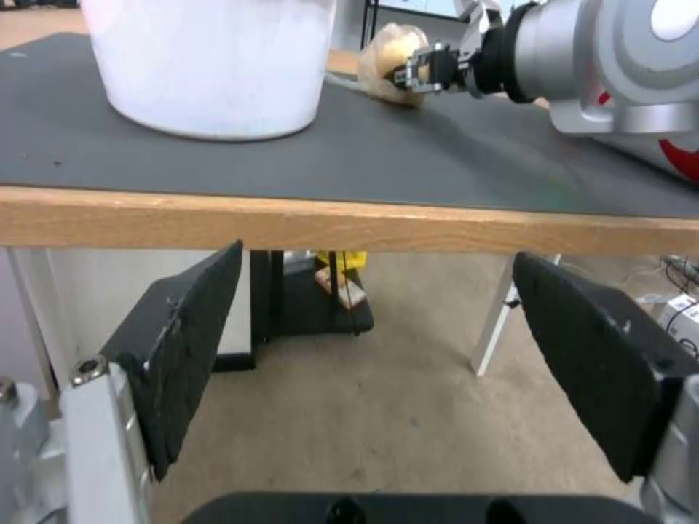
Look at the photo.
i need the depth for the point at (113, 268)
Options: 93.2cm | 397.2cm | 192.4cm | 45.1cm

93.2cm

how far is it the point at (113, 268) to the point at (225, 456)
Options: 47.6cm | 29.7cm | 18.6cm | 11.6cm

47.6cm

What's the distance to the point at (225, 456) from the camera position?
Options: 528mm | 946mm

946mm

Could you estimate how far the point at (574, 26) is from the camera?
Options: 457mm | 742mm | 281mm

281mm

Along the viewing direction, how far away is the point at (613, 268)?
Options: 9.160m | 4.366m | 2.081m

2.081m

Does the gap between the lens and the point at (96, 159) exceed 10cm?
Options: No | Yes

Yes

